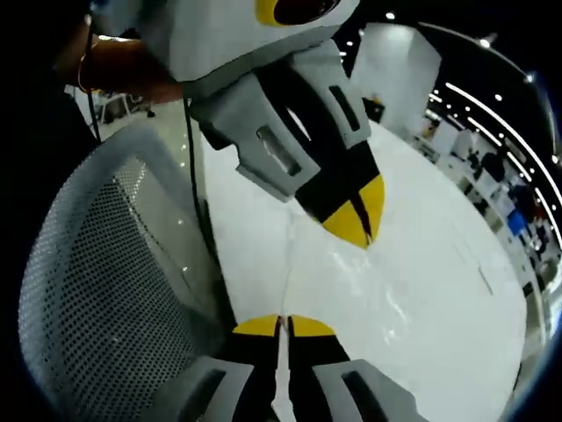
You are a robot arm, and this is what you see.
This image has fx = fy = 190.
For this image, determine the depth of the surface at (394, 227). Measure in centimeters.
31.7

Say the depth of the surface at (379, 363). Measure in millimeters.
147

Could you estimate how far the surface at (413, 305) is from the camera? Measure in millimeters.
205

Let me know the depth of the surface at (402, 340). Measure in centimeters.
16.7

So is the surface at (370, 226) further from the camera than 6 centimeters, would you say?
Yes.

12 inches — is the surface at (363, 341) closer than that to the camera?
Yes.

